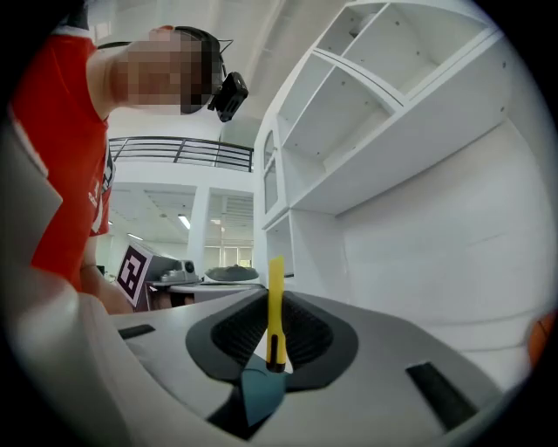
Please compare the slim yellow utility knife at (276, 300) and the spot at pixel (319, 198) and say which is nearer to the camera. slim yellow utility knife at (276, 300)
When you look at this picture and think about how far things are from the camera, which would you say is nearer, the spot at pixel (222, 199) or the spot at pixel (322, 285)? spot at pixel (322, 285)
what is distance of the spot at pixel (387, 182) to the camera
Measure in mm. 304
